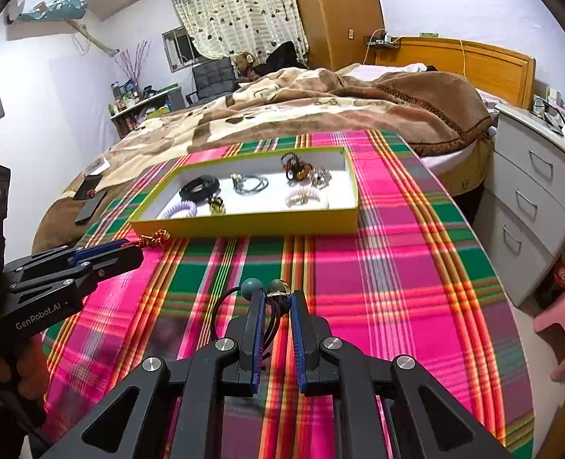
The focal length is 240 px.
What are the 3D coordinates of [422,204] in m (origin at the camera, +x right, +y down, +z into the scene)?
(0.166, -0.031, 0.246)

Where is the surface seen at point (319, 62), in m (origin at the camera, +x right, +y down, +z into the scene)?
(0.371, -1.619, 1.870)

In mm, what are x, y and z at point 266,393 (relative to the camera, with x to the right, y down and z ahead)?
(-10, 109, 131)

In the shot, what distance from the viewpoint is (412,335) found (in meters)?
0.143

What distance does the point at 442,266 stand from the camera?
0.591 ft

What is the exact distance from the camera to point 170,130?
0.964 m

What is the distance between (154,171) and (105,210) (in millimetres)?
149

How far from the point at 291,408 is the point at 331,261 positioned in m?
0.129

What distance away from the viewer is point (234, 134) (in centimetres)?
73.2

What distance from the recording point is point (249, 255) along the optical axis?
233 mm

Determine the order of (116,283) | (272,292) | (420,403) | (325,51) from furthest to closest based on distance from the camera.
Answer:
(325,51) > (116,283) > (272,292) > (420,403)

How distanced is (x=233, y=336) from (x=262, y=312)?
0.020 meters

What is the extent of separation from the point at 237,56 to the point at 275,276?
265.8cm

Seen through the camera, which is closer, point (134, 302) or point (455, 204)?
point (134, 302)

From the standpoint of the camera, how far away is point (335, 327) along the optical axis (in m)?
0.162

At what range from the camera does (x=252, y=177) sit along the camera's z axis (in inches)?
13.77

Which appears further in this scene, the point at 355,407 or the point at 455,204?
the point at 455,204

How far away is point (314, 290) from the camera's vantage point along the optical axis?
0.191m

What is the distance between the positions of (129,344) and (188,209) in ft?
0.658

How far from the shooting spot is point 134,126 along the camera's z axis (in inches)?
80.60

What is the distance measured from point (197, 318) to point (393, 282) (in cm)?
17.1

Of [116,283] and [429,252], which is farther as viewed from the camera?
[116,283]

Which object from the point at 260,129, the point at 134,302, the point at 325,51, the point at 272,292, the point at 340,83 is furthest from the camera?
the point at 325,51
